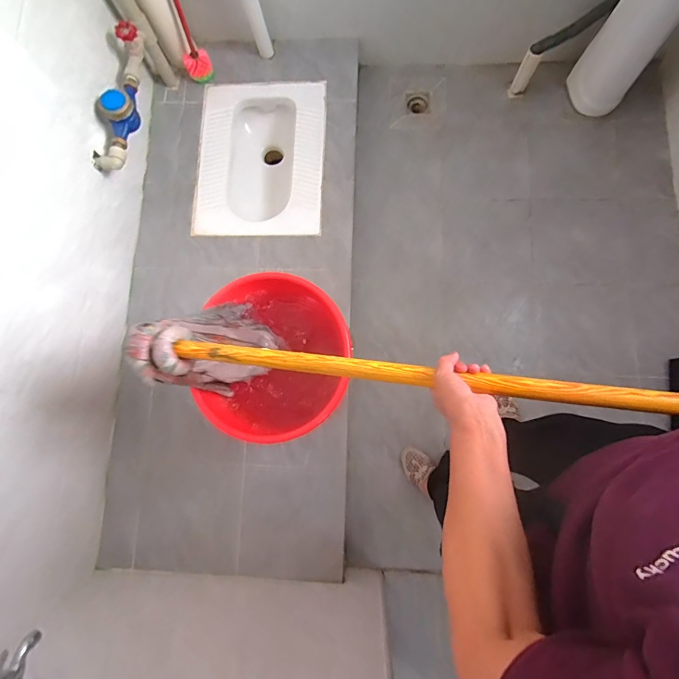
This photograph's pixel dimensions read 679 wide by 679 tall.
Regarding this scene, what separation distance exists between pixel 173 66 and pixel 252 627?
5.631 feet

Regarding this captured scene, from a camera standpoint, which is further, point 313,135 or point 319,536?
point 313,135

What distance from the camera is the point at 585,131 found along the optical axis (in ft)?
4.762

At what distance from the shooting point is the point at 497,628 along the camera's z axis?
0.294 metres

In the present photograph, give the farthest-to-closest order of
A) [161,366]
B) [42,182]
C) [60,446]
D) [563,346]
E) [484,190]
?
[484,190] → [563,346] → [60,446] → [42,182] → [161,366]

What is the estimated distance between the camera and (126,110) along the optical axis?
1069 millimetres

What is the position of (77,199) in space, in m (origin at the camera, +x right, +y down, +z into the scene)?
(-0.690, -0.369, 1.003)

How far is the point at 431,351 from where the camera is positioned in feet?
4.282

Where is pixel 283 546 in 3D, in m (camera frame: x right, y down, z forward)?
(-0.159, 0.590, 1.083)

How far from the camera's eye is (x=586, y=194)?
1395mm

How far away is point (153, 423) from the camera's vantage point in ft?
3.887

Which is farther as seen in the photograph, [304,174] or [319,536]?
[304,174]

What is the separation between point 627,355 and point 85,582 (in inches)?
68.97

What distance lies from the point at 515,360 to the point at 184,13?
155.8 cm

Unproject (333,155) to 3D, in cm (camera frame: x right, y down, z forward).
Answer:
(-2.2, -62.3, 128.7)

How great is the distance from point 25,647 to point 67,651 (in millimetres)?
132

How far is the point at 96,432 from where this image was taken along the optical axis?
1.196 m

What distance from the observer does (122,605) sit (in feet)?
3.070

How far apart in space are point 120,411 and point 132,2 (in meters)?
1.242

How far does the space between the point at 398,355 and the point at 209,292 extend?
66.0 centimetres

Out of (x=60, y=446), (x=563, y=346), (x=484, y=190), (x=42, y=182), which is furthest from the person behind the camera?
(x=484, y=190)

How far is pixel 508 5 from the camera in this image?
1297 millimetres

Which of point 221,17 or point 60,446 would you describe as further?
point 221,17
